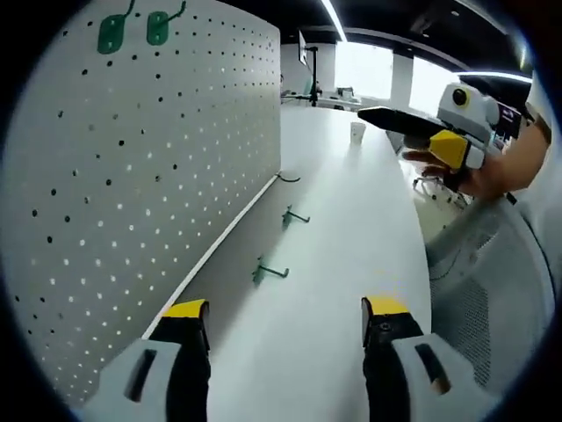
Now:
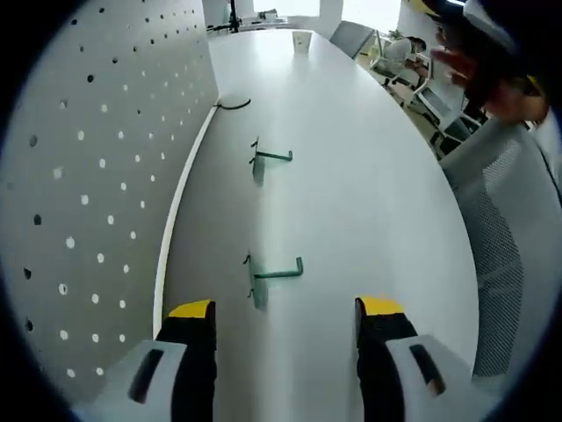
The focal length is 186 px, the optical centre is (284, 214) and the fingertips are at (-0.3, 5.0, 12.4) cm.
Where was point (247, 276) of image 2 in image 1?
[256, 266]
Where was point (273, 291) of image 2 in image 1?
[265, 279]
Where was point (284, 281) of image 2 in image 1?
[273, 276]
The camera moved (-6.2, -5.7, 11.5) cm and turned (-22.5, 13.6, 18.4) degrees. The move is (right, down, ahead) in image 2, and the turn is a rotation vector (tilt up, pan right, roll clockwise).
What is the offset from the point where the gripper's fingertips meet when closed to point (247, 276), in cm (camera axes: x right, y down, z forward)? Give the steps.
Match in image 1: (256, 266)
Lens distortion: small
With the camera's turn undone = (256, 266) rotated by (22.5, -13.6, -18.4) degrees = (218, 207)
Shift in y = 207 − 276 = -69 px
Pixels from centre = 207 − 214 = -7 px
Depth = (focal length × move down − pixels from centre × move ahead) / shift = (186 × (-5.7) − (-7) × 11.5) / (-69) = (-1060.2 − (-80.5)) / (-69) = -979.7 / (-69) = 14.2 cm
Right of the camera ≈ -3.0 cm
Down from the camera ≈ 5.0 cm
From the fingertips = (right, down, depth) − fingertips = (-3.0, 5.0, 14.2) − (-0.3, 5.0, 12.4) = (-2.7, 0.0, 1.8) cm
Would closing now pinch that exact spot? no
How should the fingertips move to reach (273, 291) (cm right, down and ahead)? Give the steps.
Match in image 1: (265, 279)
Lens distortion: small
With the camera's turn undone = (265, 279) rotated by (22.5, -13.6, -18.4) degrees = (231, 215)
Shift in y = 215 − 291 = -76 px
Pixels from centre = 215 − 214 = 1 px
Depth = (focal length × move down − pixels from centre × move ahead) / shift = (186 × (-5.7) − 1 × 11.5) / (-76) = (-1060.2 − 11.5) / (-76) = -1071.7 / (-76) = 14.1 cm
Right of the camera ≈ -0.8 cm
Down from the camera ≈ 6.2 cm
From the fingertips = (right, down, depth) − fingertips = (-0.8, 6.2, 14.1) − (-0.3, 5.0, 12.4) = (-0.5, 1.2, 1.7) cm
Would closing now pinch that exact spot? no
